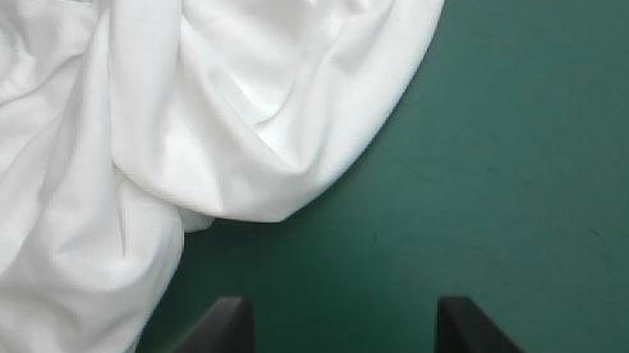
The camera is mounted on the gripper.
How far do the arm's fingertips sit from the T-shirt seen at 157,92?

209 millimeters

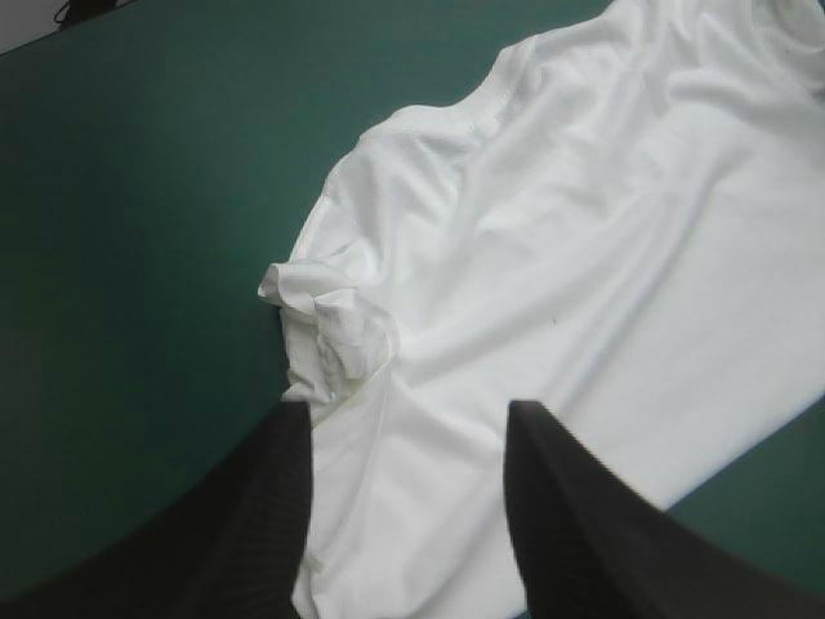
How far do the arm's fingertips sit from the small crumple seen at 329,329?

234 millimeters

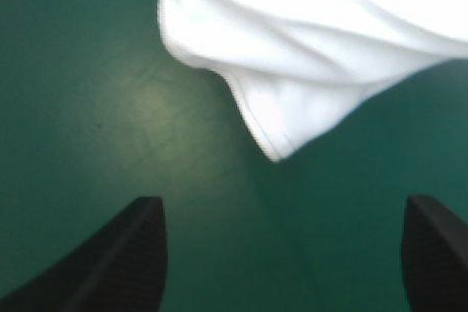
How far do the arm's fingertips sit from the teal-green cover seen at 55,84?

117 millimeters

